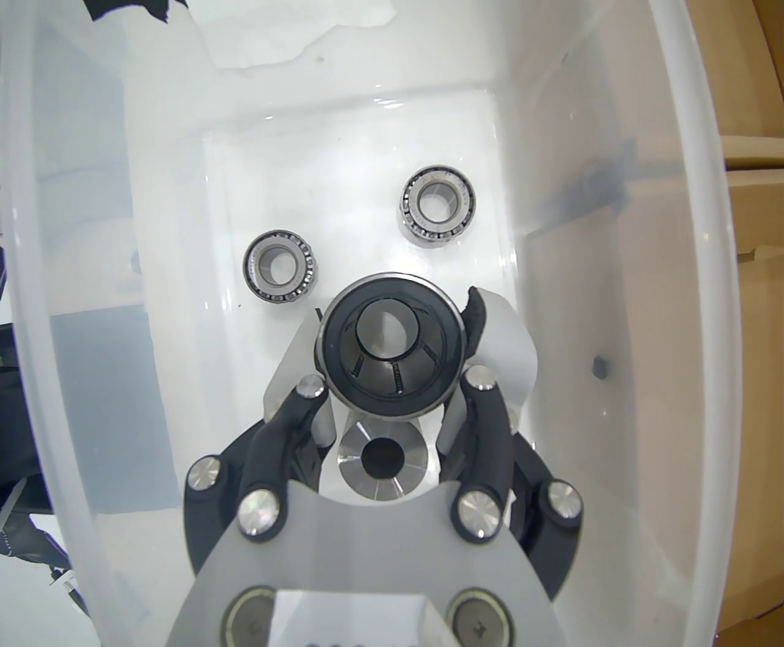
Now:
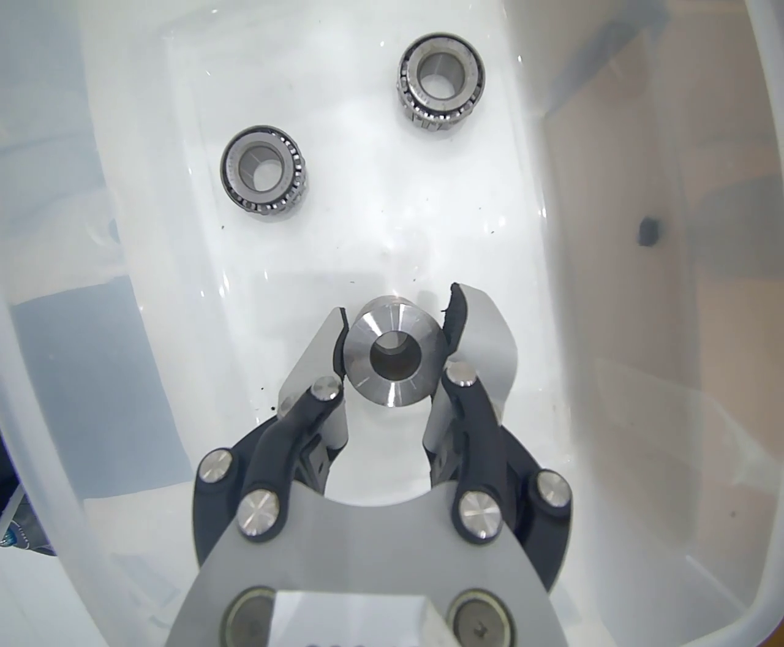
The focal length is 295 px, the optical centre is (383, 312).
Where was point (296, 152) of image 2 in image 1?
[309, 254]
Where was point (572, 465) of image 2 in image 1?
hidden
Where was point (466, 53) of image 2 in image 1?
[460, 185]
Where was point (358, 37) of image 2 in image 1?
[371, 156]
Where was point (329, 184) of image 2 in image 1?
[335, 278]
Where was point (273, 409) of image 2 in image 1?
hidden
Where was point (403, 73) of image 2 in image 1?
[405, 197]
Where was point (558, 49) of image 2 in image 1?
[541, 188]
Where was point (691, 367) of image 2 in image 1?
[628, 491]
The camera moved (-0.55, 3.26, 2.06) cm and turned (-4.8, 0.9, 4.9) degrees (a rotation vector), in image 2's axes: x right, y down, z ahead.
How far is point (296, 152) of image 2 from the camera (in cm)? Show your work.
Same point in image 1: (309, 254)
Lens distortion: small
Without the rotation = (309, 254) rotated by (4.8, -0.9, -4.9) degrees = (297, 235)
Parallax in y = 235 - 152 = 83 px
Pixels from centre = 235 - 312 = -77 px
Depth = (focal length * move down - pixels from centre * move ahead) / parallax = (295 * 3.26 - (-77) * 2.06) / 83 = (961.7 - (-158.62)) / 83 = 1120.32 / 83 = 13.5 cm
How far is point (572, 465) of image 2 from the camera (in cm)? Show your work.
Same point in image 1: hidden, so can't triangulate
Depth: about 16.1 cm
